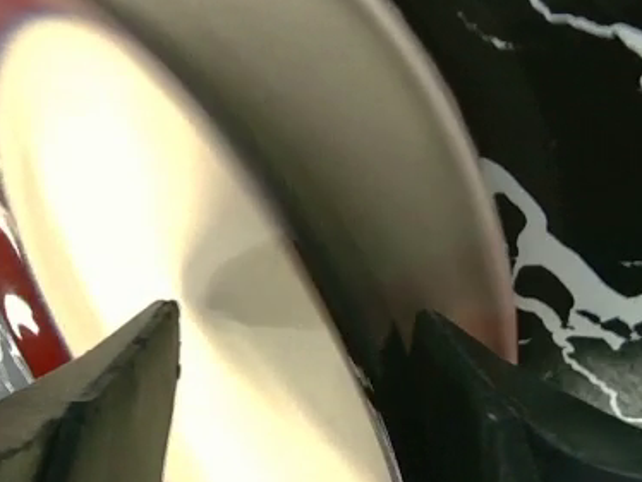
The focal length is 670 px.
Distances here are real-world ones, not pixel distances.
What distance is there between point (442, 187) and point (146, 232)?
9.5cm

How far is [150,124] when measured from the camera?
16.2 centimetres

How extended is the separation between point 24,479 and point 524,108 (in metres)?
0.103

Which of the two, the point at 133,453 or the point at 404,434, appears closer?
the point at 133,453

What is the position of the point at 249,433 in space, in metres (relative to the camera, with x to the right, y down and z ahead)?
(-0.020, 0.055, 0.192)

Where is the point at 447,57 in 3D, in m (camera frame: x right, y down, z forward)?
(0.025, -0.036, 0.131)

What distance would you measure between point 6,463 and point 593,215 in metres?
0.106

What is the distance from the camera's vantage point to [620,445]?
0.245 ft

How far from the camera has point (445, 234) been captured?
0.127 metres

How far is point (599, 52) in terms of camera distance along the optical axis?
0.376 ft

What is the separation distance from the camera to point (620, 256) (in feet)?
0.417

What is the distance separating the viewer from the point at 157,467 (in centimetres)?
12.6

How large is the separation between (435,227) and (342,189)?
1.9 centimetres

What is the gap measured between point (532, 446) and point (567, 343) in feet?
0.232

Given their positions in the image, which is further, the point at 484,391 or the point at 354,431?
the point at 354,431

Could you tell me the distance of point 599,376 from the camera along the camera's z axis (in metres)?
0.141

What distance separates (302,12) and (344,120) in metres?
0.021

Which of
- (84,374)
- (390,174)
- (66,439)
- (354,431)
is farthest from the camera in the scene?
(354,431)

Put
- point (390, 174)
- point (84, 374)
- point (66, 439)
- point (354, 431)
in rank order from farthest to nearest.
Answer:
1. point (354, 431)
2. point (390, 174)
3. point (84, 374)
4. point (66, 439)

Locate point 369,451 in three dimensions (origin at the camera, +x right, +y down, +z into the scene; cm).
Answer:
(1.1, 5.0, 15.9)

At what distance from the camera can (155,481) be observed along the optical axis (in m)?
0.125

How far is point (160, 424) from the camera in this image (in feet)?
0.424

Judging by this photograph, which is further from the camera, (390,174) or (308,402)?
(308,402)
